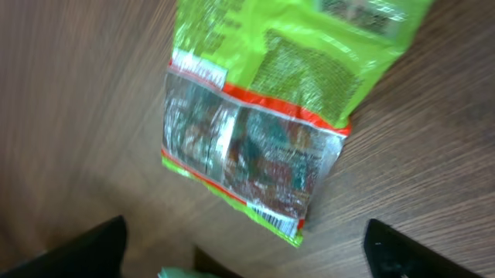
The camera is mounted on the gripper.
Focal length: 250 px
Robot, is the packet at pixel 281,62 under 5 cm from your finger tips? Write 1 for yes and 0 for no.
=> 0
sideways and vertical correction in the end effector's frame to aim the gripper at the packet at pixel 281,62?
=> right 2.0 cm; up 5.1 cm
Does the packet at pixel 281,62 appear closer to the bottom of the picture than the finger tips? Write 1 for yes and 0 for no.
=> 0
